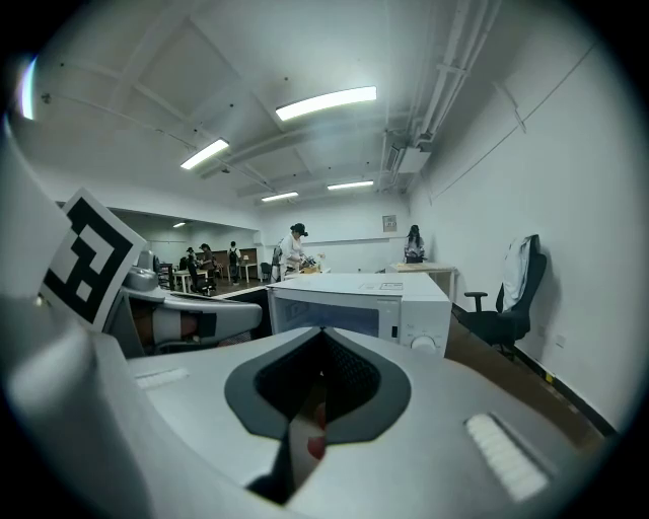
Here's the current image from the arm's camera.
<question>closer to camera: point (355, 124) or the microwave? Reply in plain English. Answer "None" if you can't see it.</question>
<answer>The microwave, by the look of it.</answer>
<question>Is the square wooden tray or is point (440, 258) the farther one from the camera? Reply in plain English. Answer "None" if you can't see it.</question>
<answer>None</answer>
